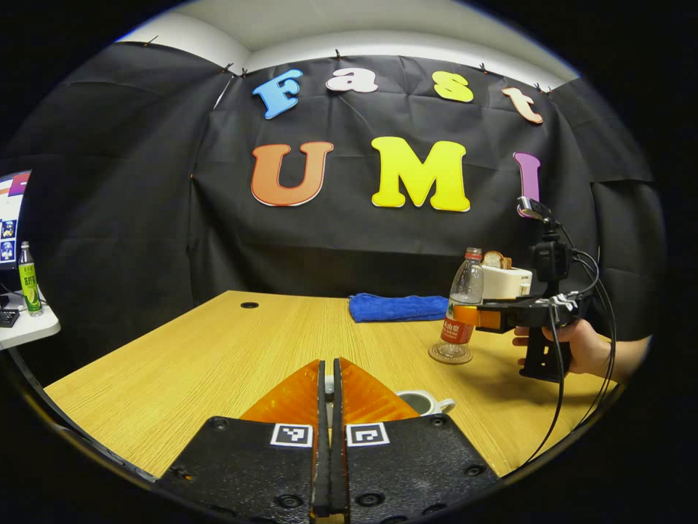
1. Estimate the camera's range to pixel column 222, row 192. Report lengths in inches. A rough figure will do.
About 30 inches
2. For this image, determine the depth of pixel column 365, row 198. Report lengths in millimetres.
About 770 millimetres
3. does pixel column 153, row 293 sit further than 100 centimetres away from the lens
No
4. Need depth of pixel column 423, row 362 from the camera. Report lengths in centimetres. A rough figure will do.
About 36 centimetres
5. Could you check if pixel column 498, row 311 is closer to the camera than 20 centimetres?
No
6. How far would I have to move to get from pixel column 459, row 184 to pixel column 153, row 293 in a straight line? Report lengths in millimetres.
About 1179 millimetres
